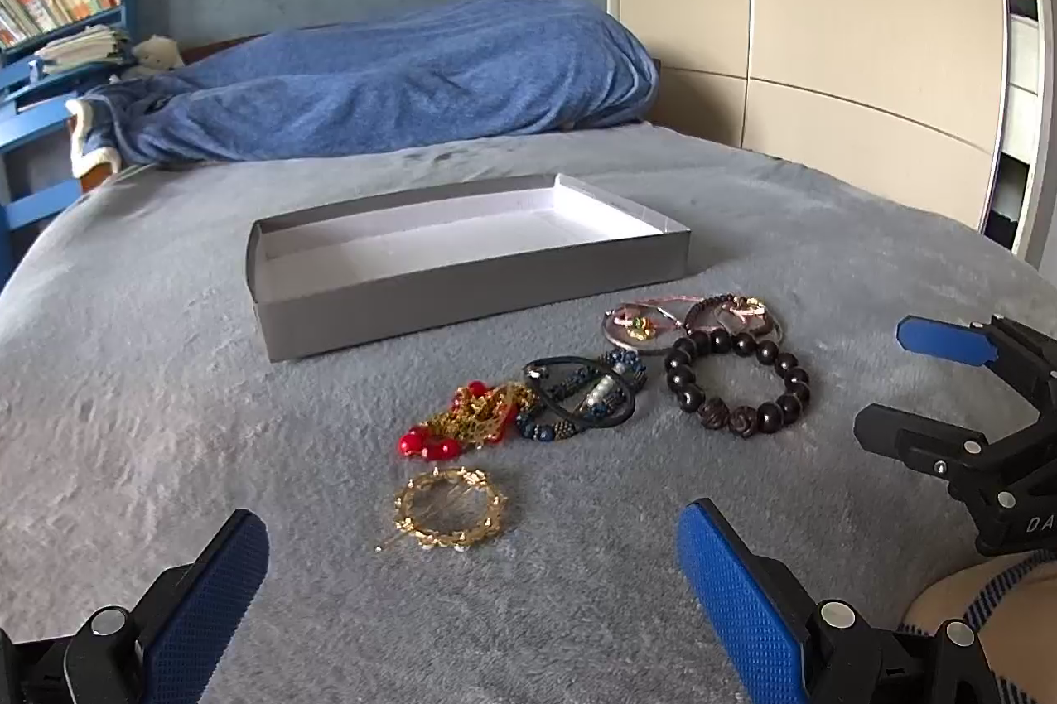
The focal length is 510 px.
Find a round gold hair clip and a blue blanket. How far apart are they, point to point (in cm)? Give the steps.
Round gold hair clip: at (462, 478), depth ≈ 19.1 cm
Blue blanket: at (504, 63), depth ≈ 105.4 cm
Offset in the image plane ≈ 76.8 cm
Depth offset = 105.4 − 19.1 = 86.3 cm
Straight-line distance = √(offset in the image plane² + depth offset²) = √(76.8² + 86.3²) = 115.5 cm
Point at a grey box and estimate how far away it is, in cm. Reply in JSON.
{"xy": [333, 295], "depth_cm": 25.6}
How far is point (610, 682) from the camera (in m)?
0.118
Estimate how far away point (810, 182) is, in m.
0.654
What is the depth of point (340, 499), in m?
0.184
